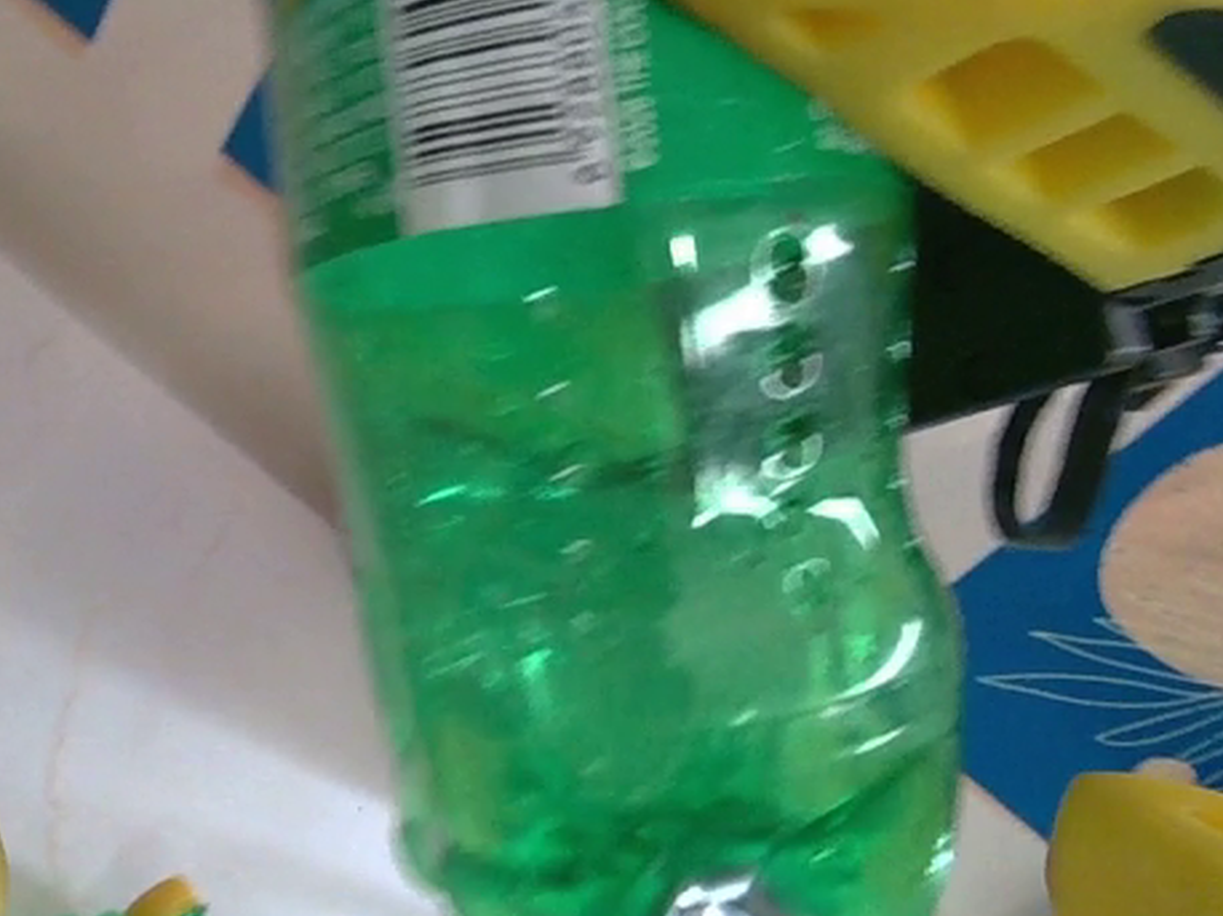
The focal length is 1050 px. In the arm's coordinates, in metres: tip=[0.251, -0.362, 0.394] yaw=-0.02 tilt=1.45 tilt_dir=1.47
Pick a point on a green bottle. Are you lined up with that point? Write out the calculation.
Green bottle: at (636, 554)
Where the gripper would land, going straight down: (521, 832)
Offset right in the image ≈ -0.007 m, ignoring height (the point only appears right of the landing spot because of the viewpoint)
Offset up in the image ≈ 0.007 m
Image right, in the arm's axes = (cos(yaw), sin(yaw)) = (cos(-0.02), sin(-0.02)) = (1.000, -0.020)
Image up, in the arm's axes = (-sin(yaw), cos(yaw)) = (0.020, 1.000)
Move = offset right * image right + offset up * image up = -0.007 * (1.000, -0.020) + 0.007 * (0.020, 1.000) = (-0.007, 0.007) m
Target = tip + move = (0.251, -0.362) + (-0.007, 0.007) = (0.244, -0.355) m
Distance to move = sqrt((-0.007)^2 + 0.007^2) = 0.010 m
Lined up (within 0.02 m)? 0.010 < 0.02, so yes
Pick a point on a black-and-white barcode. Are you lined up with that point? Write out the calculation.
Black-and-white barcode: at (490, 4)
Where the gripper would land, going straight down: (521, 832)
Offset right in the image ≈ -0.038 m
Offset up in the image ≈ 0.025 m
Image right, in the arm's axes = (cos(yaw), sin(yaw)) = (cos(-0.02), sin(-0.02)) = (1.000, -0.020)
Image up, in the arm's axes = (-sin(yaw), cos(yaw)) = (0.020, 1.000)
Move = offset right * image right + offset up * image up = -0.038 * (1.000, -0.020) + 0.025 * (0.020, 1.000) = (-0.037, 0.026) m
Target = tip + move = (0.251, -0.362) + (-0.037, 0.026) = (0.214, -0.336) m
Distance to move = sqrt((-0.037)^2 + 0.026^2) = 0.045 m
Lined up (within 0.02 m)? 0.045 >= 0.02, so no
